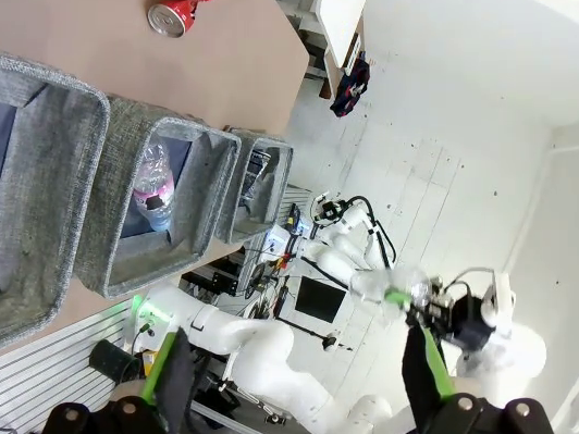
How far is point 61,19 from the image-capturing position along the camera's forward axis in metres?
0.290

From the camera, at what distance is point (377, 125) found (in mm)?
3604

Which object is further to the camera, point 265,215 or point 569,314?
point 569,314

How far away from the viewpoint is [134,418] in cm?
8.6

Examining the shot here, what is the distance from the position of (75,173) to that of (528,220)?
158.21 inches

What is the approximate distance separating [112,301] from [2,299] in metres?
0.260

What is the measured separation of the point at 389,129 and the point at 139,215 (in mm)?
3354

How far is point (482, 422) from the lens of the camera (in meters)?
0.089

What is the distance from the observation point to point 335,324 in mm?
3768

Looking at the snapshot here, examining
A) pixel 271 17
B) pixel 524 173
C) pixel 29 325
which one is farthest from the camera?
pixel 524 173

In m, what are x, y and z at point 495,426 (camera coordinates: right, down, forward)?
(0.058, 0.057, 0.088)

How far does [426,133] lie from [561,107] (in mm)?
1345

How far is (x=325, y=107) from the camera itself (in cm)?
365.6

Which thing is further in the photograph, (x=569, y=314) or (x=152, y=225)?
(x=569, y=314)

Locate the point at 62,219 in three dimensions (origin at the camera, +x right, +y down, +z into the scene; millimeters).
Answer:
(-203, 0, 315)

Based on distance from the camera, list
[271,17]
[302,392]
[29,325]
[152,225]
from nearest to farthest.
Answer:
1. [29,325]
2. [152,225]
3. [271,17]
4. [302,392]

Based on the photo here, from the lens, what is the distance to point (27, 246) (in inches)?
13.01

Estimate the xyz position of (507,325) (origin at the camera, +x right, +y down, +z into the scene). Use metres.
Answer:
(0.343, 0.166, 0.538)

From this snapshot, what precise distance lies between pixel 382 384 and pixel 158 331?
3402 mm

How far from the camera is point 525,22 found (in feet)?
6.332

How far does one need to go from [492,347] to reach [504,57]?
108.21 inches

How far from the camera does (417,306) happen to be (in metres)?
0.569

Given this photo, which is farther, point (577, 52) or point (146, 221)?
point (577, 52)
